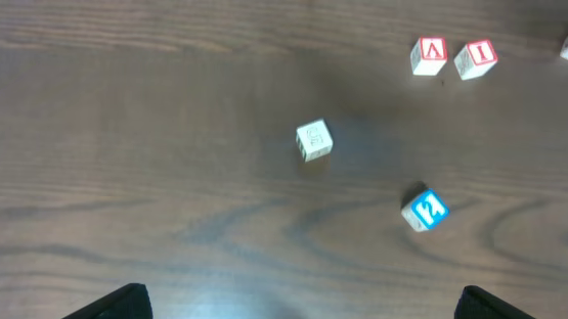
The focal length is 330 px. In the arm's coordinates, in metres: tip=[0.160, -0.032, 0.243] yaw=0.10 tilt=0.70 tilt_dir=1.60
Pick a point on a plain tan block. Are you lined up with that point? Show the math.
Plain tan block: at (314, 140)
Spot straight below the gripper: (284, 275)
Error right in the image ≈ 0.028 m
Error up in the image ≈ 0.135 m
Image right, in the arm's axes = (cos(yaw), sin(yaw)) = (cos(0.10), sin(0.10)) = (0.995, 0.100)
Image up, in the arm's axes = (-sin(yaw), cos(yaw)) = (-0.100, 0.995)
Move = error right × image right + error up × image up = 0.028 × (0.995, 0.100) + 0.135 × (-0.100, 0.995) = (0.014, 0.137) m
New position = tip + move = (0.160, -0.032) + (0.014, 0.137) = (0.174, 0.105) m
Distance to move = √(0.014² + 0.137²) = 0.138 m
Lined up (within 0.02 m)? 0.138 ≥ 0.02, so no
